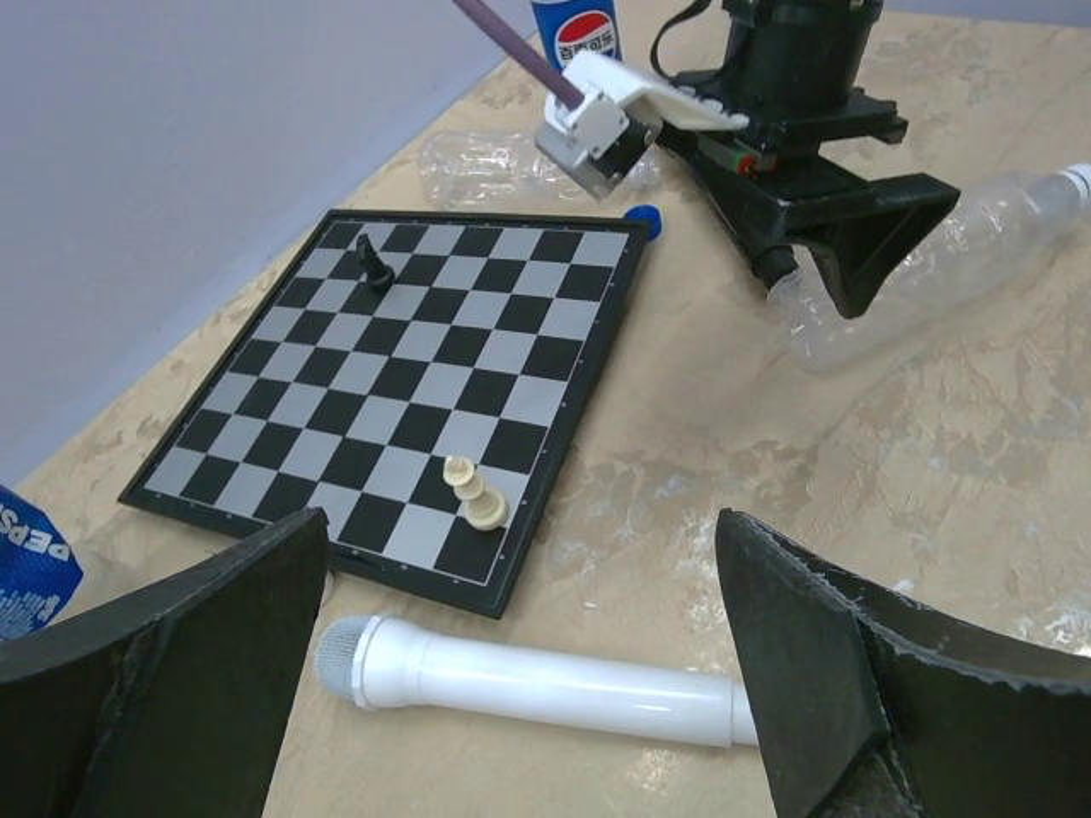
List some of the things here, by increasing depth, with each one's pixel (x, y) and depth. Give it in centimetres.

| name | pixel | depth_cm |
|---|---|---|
| white microphone | [374, 663] | 33.1 |
| blue packaged object | [40, 573] | 36.4 |
| white chess piece | [486, 508] | 37.7 |
| black and white chessboard | [391, 345] | 49.5 |
| blue bottle cap | [650, 213] | 51.9 |
| black chess piece | [379, 275] | 52.8 |
| clear plastic bottle | [459, 169] | 59.7 |

